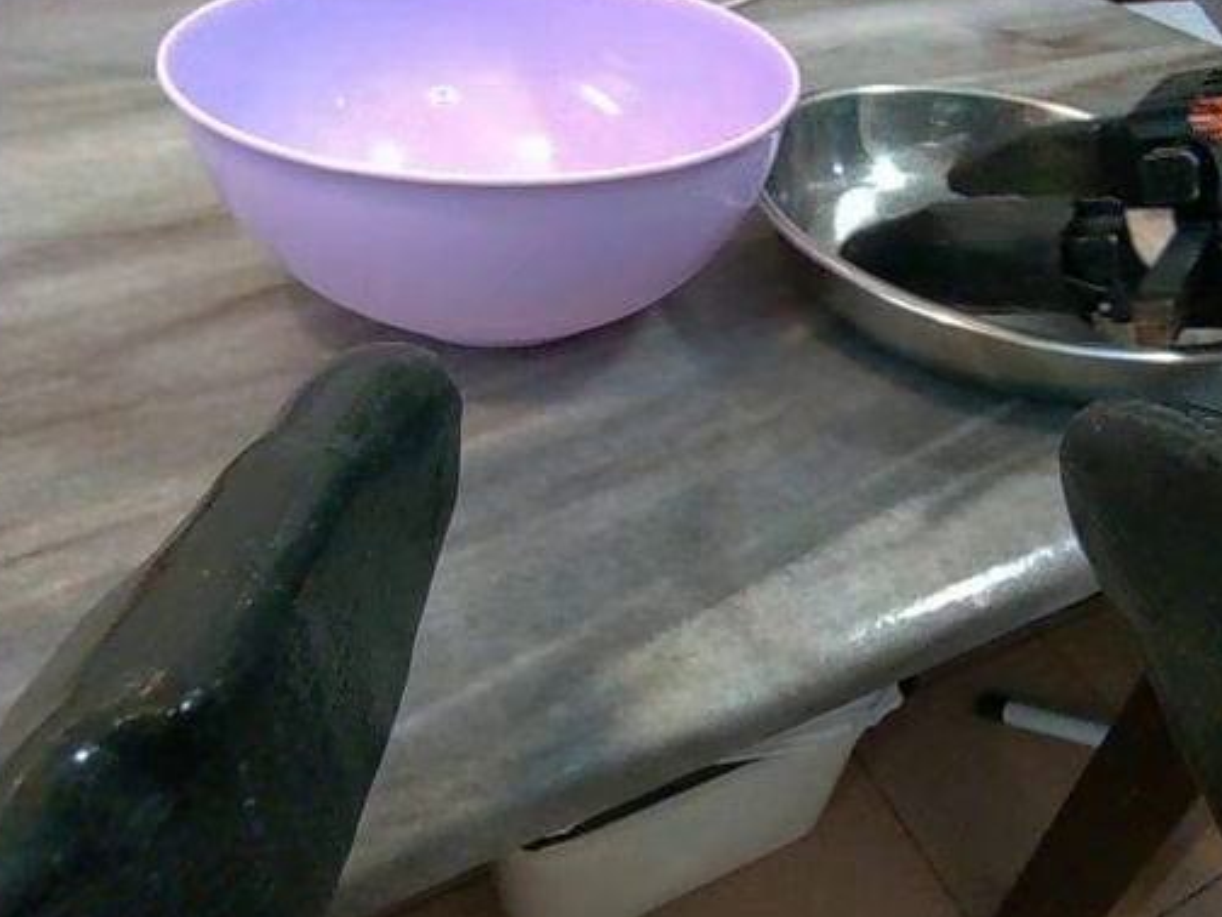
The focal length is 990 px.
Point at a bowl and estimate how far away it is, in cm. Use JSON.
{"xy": [478, 141], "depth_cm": 29.0}
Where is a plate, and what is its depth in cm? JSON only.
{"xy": [898, 151], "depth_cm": 32.3}
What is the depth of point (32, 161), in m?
0.296
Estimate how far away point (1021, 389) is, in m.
0.240
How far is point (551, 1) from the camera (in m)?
0.291
